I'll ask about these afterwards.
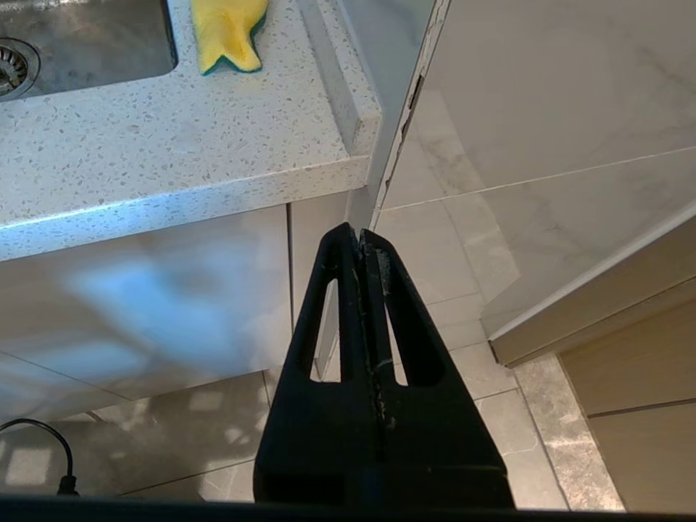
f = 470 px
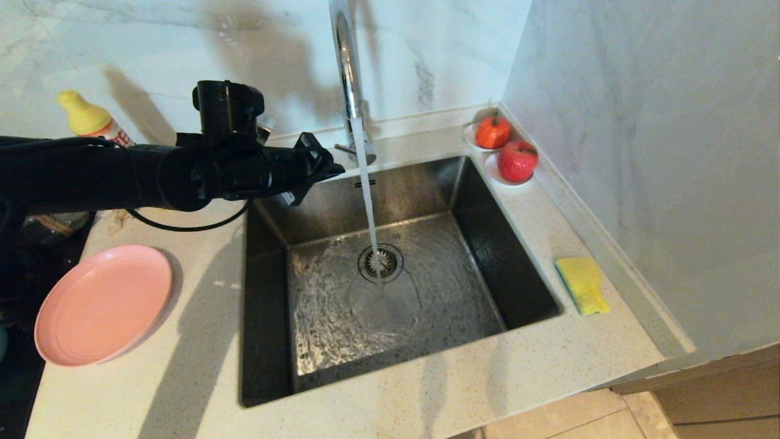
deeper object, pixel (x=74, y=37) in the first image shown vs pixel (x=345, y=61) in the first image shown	Pixel (x=74, y=37) in the first image shown
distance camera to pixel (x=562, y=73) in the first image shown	9.7 in
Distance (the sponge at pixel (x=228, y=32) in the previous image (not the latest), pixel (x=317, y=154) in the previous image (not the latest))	4.2 in
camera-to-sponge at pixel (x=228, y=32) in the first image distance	12.1 in
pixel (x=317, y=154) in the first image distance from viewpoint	11.7 in
